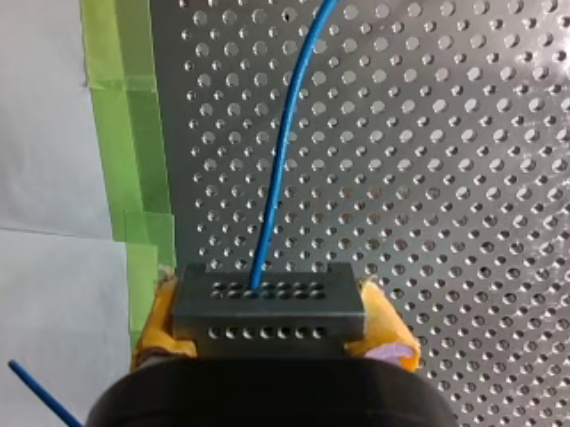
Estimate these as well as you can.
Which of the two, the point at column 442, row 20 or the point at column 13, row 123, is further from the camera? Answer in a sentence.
The point at column 13, row 123 is farther.
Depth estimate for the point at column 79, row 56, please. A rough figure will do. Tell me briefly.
15 inches from the camera.
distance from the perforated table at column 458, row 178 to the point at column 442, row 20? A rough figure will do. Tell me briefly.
About 4 inches apart.
